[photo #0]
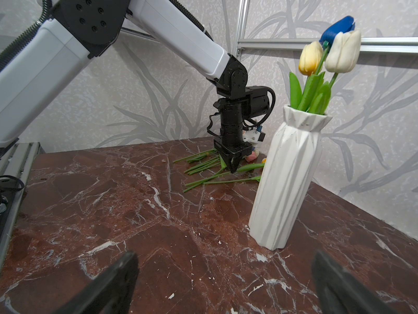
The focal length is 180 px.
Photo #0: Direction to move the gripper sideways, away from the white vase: left.
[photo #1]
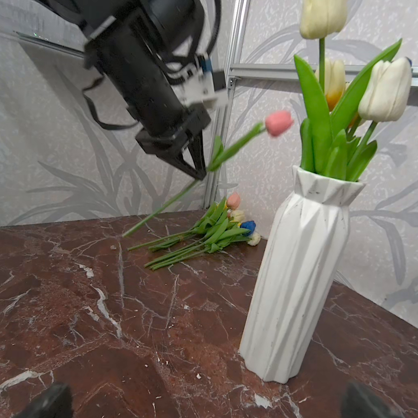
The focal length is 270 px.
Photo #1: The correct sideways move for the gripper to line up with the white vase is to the right.
